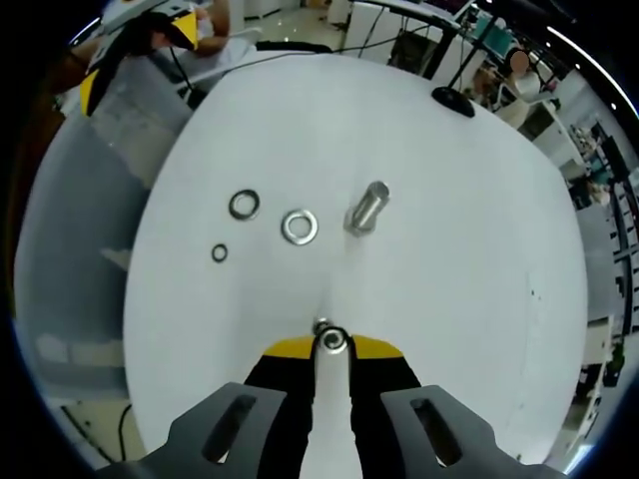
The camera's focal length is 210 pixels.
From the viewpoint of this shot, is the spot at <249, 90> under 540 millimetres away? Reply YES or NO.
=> YES
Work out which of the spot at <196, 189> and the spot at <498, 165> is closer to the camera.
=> spot at <196, 189>
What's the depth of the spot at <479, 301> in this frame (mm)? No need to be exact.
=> 205
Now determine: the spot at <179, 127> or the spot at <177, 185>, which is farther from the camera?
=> spot at <179, 127>
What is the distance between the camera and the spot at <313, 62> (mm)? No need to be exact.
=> 304
